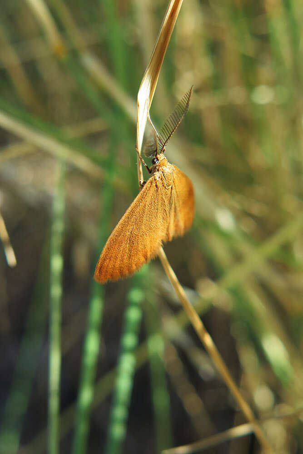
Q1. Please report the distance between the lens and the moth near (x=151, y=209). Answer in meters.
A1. 0.058 meters

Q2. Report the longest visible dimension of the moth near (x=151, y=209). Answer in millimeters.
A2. 21 millimeters

